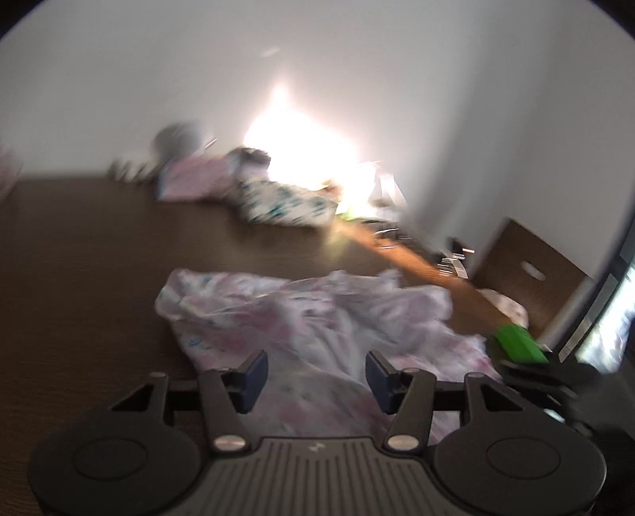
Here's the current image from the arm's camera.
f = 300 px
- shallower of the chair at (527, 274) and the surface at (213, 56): surface at (213, 56)
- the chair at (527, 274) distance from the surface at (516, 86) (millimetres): 788
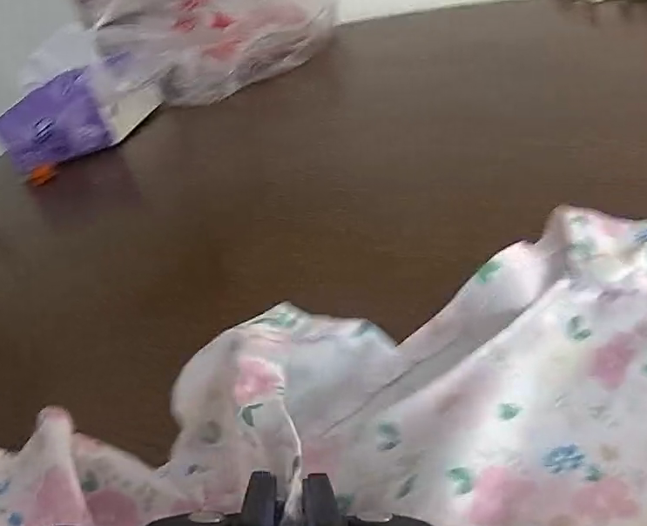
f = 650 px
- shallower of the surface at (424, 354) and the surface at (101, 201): surface at (424, 354)
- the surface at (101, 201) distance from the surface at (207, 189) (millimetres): 106
